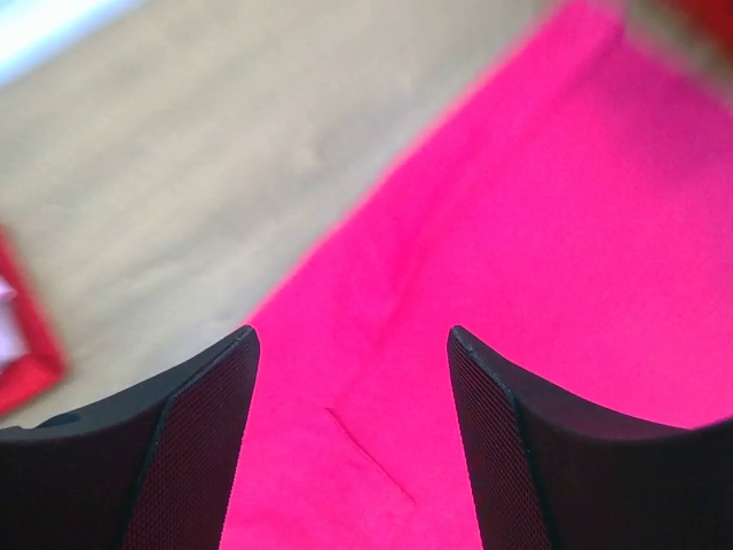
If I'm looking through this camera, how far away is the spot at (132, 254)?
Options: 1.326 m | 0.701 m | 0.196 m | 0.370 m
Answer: 0.370 m
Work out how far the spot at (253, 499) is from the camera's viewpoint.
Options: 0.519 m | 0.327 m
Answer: 0.327 m
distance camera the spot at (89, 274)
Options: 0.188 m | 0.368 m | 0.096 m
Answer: 0.368 m
